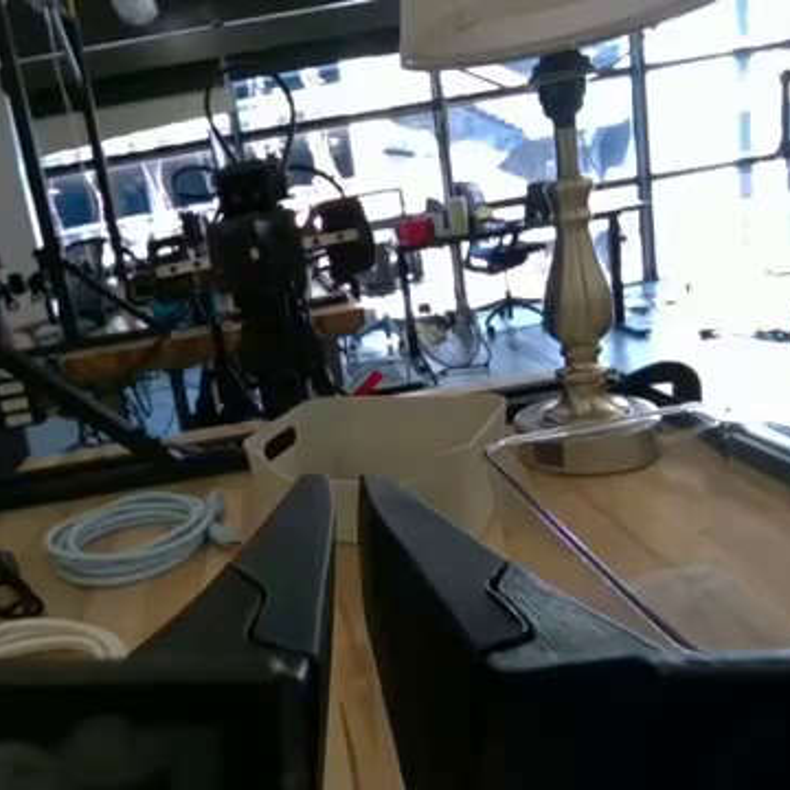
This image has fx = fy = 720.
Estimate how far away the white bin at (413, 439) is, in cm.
58.1
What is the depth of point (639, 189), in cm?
436.6
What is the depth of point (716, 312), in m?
4.193
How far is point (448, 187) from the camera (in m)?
4.532
